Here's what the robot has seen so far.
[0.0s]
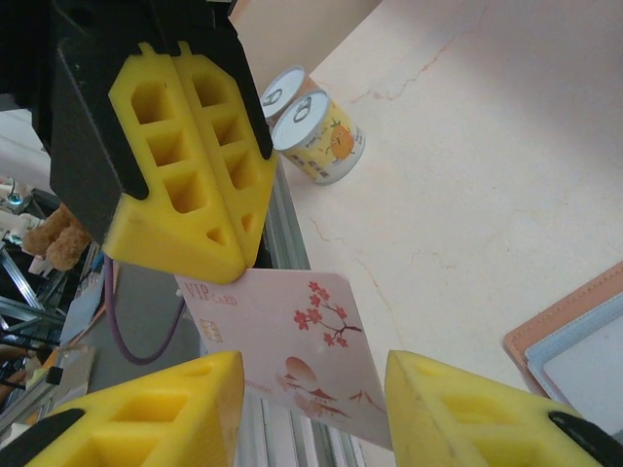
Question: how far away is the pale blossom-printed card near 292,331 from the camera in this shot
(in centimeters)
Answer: Somewhere near 10.7cm.

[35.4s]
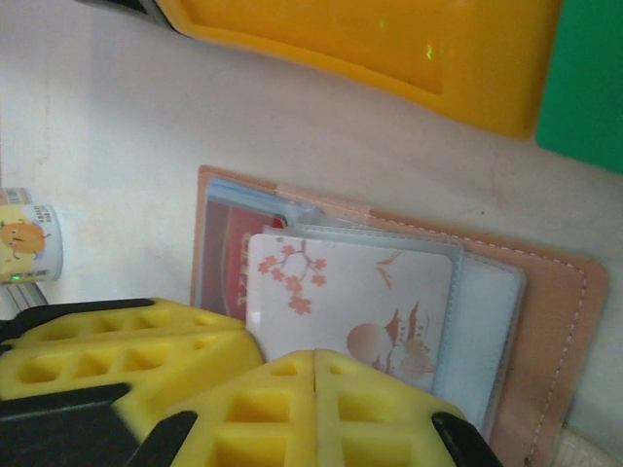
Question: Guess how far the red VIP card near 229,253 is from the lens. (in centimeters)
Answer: Its depth is about 16.1cm.

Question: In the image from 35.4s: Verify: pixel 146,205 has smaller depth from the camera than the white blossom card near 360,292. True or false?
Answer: false

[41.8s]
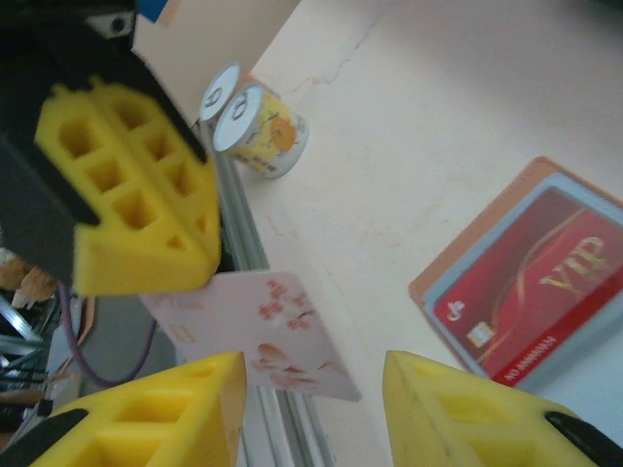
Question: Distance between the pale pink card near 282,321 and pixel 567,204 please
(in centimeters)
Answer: It's about 14.8cm.

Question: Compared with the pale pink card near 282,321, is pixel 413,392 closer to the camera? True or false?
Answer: true

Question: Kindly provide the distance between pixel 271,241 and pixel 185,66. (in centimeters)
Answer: Estimated: 37.6cm.

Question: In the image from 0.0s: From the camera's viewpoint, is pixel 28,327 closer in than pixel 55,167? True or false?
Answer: false

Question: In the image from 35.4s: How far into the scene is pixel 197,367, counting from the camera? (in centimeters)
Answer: 9.5cm or so.

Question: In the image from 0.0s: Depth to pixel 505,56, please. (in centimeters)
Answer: I'd estimate 31.5cm.

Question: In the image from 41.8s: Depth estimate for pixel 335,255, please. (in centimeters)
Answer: Somewhere near 29.5cm.

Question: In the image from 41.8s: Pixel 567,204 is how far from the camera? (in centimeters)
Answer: It's roughly 17.8cm from the lens.

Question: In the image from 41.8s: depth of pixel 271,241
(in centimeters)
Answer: I'd estimate 36.4cm.

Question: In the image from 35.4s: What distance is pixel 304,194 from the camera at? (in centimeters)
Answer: 14.0cm or so.

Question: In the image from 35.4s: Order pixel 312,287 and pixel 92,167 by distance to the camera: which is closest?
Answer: Pixel 312,287 is the nearer one.

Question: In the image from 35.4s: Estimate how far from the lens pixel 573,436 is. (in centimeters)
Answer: It's roughly 8.9cm from the lens.

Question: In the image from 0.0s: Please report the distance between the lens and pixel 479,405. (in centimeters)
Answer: Somewhere near 7.2cm.

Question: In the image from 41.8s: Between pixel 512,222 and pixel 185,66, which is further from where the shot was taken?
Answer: That would be pixel 185,66.

